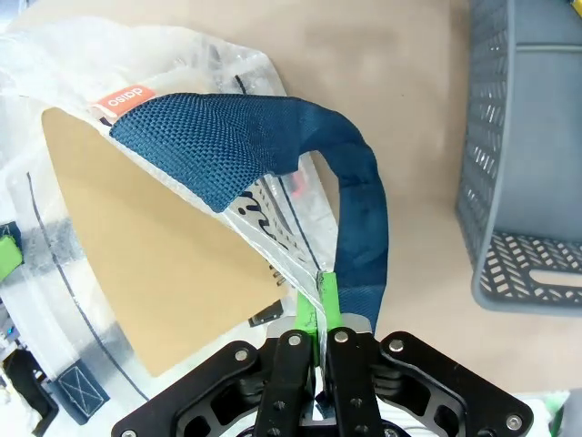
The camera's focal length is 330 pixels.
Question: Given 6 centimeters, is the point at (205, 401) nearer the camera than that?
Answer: Nope.

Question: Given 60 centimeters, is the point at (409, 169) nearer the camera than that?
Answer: Yep.

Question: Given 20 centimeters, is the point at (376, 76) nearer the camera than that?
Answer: Nope.

